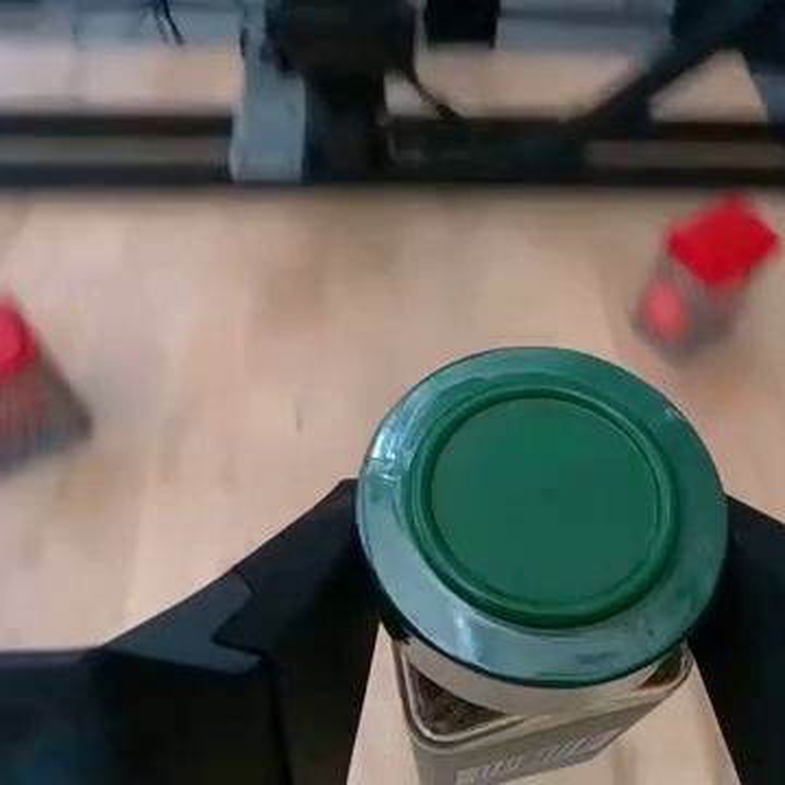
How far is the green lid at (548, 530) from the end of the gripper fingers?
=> Around 2.8 cm
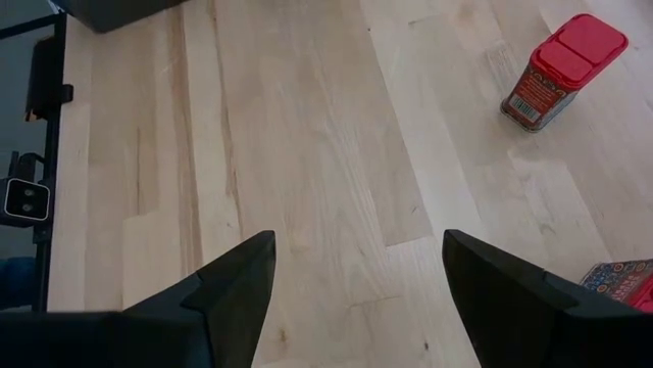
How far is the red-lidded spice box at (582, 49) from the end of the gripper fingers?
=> Around 27.7 cm
